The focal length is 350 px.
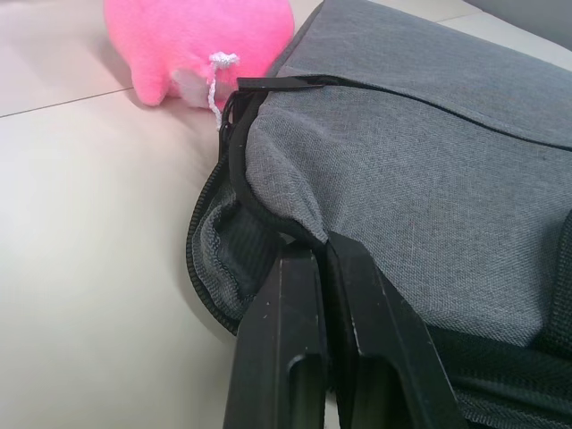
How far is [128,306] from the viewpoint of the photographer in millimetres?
119

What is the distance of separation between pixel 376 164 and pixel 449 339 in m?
0.057

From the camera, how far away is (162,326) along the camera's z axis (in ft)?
0.378

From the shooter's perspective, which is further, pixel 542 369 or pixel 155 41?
pixel 155 41

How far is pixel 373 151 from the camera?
11.9 centimetres

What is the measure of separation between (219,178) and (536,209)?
10.8cm

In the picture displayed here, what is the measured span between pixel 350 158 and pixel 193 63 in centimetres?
10.1

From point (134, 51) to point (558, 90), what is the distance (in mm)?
216

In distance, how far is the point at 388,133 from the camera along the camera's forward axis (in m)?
0.127

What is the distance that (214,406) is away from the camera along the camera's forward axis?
4.02 inches

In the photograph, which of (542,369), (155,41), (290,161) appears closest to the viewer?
(542,369)

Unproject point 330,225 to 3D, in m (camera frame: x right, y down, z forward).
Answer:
(0.012, 0.004, 0.098)

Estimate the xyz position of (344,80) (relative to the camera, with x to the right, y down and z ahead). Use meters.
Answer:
(0.024, -0.055, 0.147)

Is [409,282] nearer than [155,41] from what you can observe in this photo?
Yes

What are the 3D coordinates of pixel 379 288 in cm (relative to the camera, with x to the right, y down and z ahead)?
(1.8, 1.5, 6.8)

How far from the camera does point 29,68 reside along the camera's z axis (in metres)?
0.206

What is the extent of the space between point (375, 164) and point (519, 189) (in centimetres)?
5.5

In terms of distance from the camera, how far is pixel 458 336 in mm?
83

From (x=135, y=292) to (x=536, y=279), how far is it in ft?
0.414

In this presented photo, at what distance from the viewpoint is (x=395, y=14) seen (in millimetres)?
224

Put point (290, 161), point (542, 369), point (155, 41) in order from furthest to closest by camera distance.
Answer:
point (155, 41) > point (290, 161) > point (542, 369)

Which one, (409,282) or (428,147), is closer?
(409,282)

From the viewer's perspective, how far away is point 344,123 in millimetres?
127
